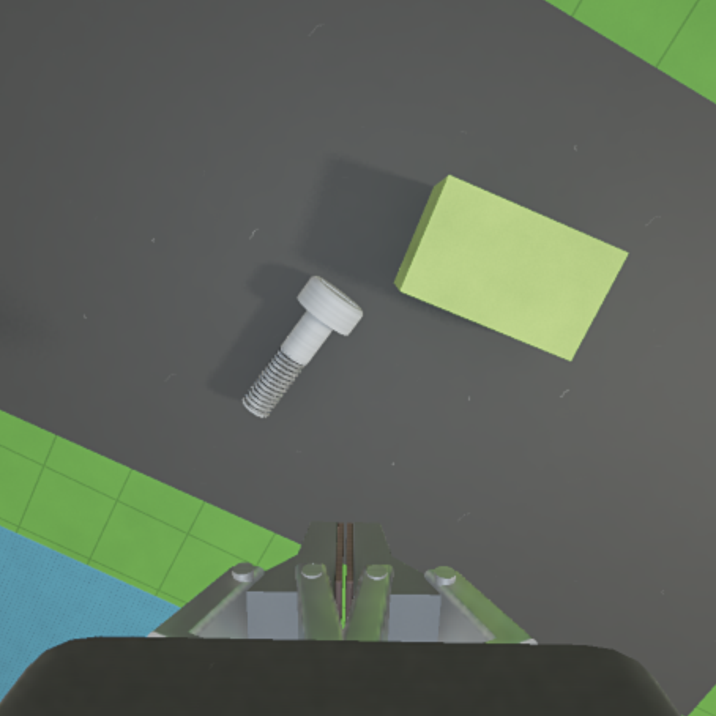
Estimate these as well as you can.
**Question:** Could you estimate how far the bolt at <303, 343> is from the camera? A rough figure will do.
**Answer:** 237 millimetres

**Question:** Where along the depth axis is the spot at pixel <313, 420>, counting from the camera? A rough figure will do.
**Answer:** 270 millimetres

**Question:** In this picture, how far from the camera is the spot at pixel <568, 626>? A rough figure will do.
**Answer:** 299 millimetres

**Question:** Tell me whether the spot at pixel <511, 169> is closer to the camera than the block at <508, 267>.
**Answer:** Nope

